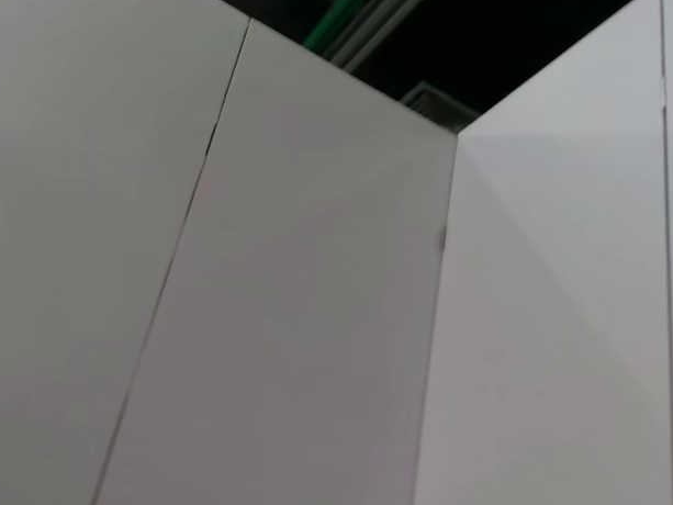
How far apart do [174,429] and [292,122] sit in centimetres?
42.0

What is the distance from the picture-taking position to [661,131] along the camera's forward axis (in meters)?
0.67

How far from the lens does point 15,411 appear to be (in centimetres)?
63.2

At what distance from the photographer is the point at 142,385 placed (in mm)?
699

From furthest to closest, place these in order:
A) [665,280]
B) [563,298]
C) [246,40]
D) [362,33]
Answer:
[362,33] > [246,40] > [563,298] > [665,280]

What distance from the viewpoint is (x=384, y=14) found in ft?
6.00

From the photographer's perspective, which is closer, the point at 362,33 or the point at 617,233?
the point at 617,233

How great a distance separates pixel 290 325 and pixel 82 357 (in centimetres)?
24.1

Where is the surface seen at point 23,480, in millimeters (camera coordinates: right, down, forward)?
(-288, 210, 620)

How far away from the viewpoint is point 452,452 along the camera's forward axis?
823mm

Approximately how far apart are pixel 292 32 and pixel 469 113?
740mm

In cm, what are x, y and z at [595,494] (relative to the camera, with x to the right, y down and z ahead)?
(24.3, 22.7, 62.8)

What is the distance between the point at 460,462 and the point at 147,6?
0.67 m

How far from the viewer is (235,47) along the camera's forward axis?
869mm

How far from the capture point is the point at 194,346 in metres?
0.74

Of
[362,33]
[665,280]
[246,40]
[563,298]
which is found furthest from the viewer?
[362,33]

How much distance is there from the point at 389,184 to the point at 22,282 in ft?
1.64

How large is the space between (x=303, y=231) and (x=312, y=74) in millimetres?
231

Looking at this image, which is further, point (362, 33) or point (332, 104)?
point (362, 33)

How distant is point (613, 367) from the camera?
2.118 ft

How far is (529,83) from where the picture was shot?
3.026 feet

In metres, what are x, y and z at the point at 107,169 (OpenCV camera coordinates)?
(-0.252, -0.091, 0.738)

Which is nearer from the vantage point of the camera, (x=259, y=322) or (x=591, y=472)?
(x=591, y=472)
